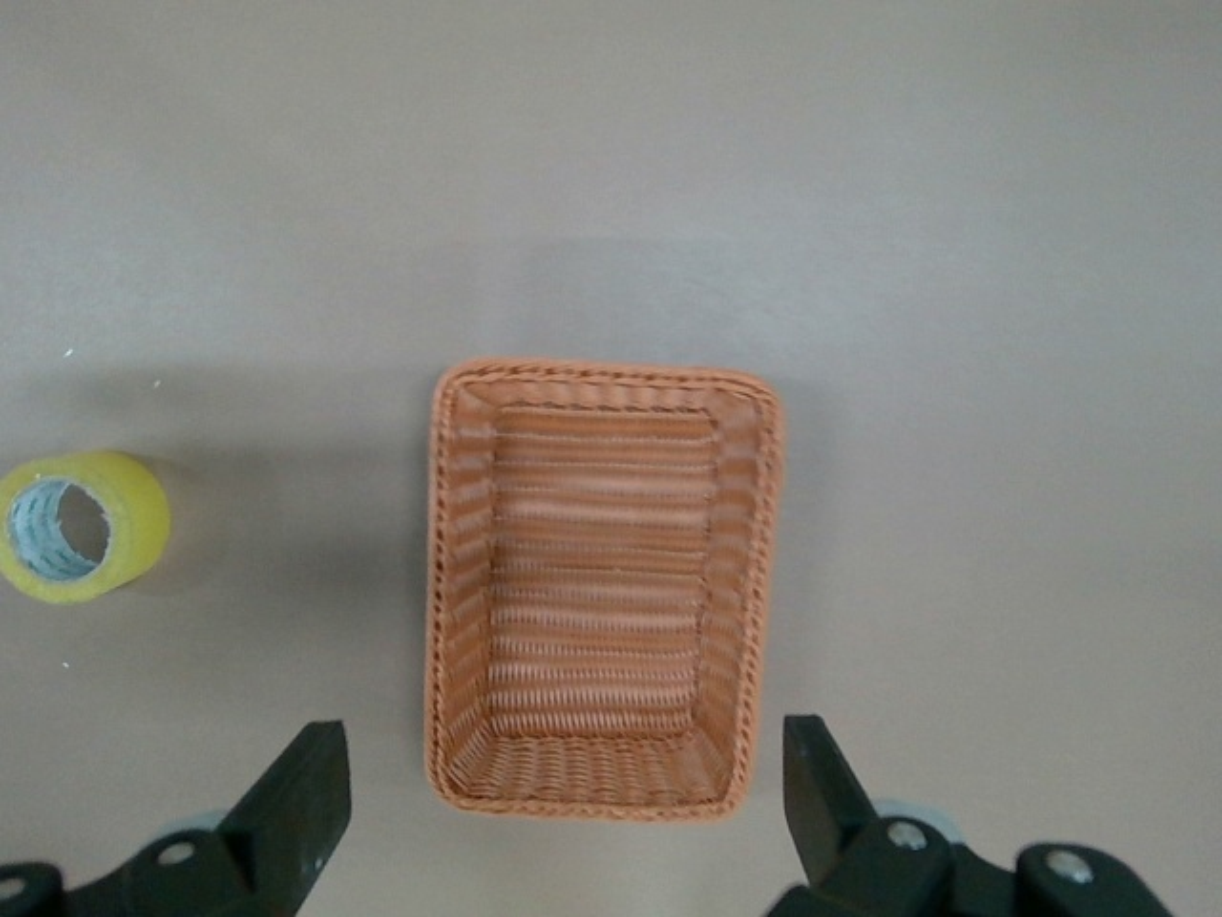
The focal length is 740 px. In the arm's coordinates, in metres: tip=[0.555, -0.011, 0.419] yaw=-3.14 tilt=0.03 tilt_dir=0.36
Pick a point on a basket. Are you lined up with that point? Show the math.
Basket: pixel (604, 491)
Where the gripper would land: (609, 472)
Offset right in the image ≈ -0.004 m
Offset up in the image ≈ -0.016 m
Image right, in the arm's axes = (cos(yaw), sin(yaw)) = (cos(-3.14), sin(-3.14)) = (-1.000, -0.002)
Image up, in the arm's axes = (-sin(yaw), cos(yaw)) = (0.002, -1.000)
Move = offset right · image right + offset up · image up = -0.004 · (-1.000, -0.002) + (-0.016) · (0.002, -1.000) = (0.004, 0.016) m
Goal = tip + move = (0.555, -0.011) + (0.004, 0.016) = (0.559, 0.005) m
Length of the move = √(0.004² + 0.016²) = 0.016 m
Lined up (within 0.02 m)? 0.016 < 0.02, so yes
